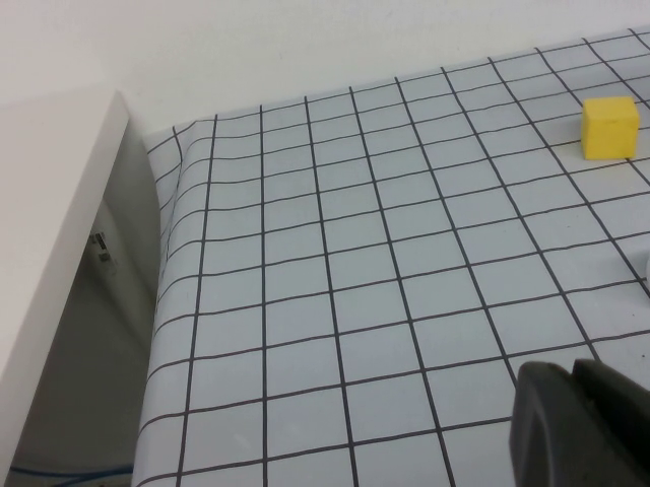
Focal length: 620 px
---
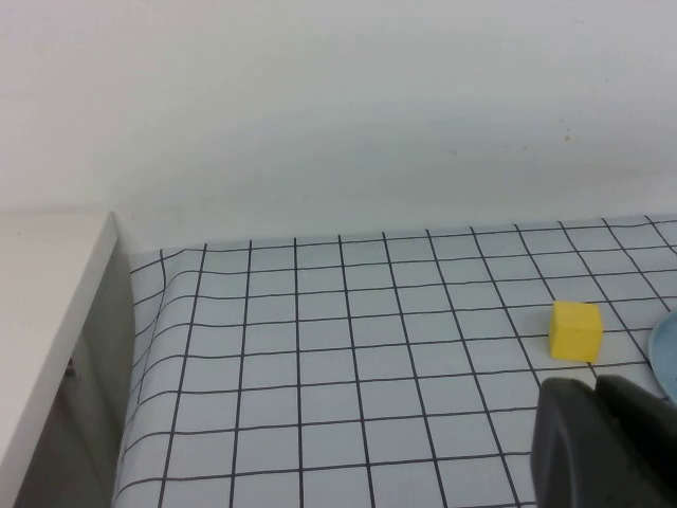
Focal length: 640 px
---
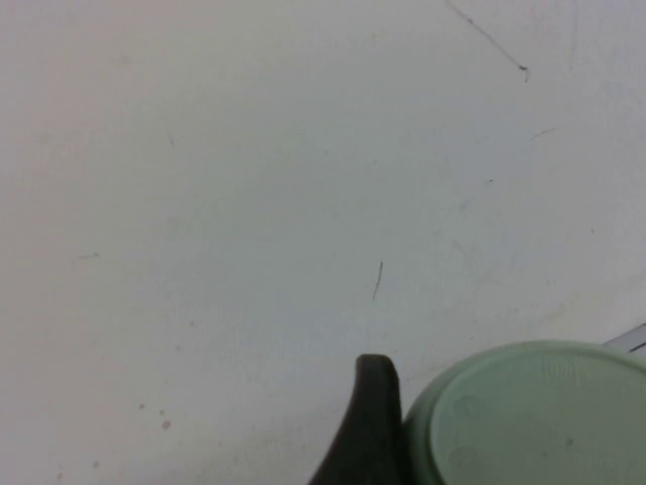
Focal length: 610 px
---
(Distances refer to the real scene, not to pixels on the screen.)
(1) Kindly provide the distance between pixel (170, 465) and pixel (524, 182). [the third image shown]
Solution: 289 millimetres
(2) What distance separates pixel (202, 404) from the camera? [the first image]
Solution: 388 millimetres
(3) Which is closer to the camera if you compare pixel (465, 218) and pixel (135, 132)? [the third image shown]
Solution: Pixel (135, 132)
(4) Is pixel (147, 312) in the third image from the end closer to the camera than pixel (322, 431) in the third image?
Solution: No
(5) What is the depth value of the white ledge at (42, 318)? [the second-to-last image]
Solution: 549 millimetres
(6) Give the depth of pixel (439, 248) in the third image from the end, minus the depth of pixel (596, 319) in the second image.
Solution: -89 millimetres
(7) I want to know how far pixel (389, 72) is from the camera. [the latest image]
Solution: 319 millimetres
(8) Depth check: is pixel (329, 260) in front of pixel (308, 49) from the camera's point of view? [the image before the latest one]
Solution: No
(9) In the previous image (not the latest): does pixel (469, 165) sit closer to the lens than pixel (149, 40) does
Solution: No
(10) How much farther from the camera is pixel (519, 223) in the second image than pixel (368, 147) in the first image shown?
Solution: 158 millimetres
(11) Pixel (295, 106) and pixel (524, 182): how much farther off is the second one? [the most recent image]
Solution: 92 millimetres
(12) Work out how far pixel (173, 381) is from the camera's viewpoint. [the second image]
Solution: 556 millimetres
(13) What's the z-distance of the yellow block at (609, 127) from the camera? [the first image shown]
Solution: 485 millimetres
